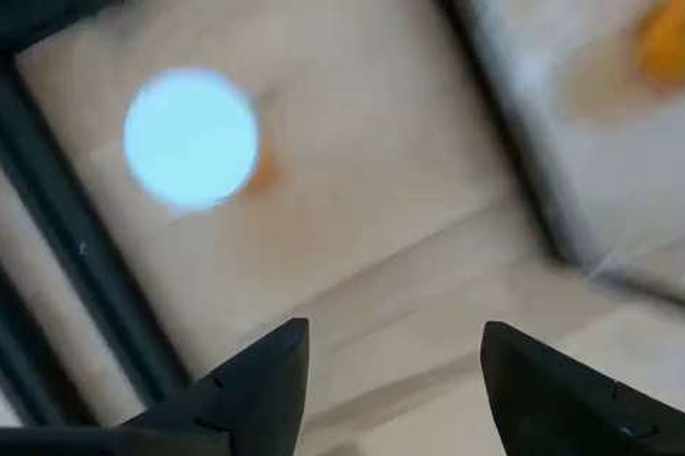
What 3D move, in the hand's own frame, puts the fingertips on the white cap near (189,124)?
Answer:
Left: 0.066 m / up: 0.046 m / forward: 0.064 m
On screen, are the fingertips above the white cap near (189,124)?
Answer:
No
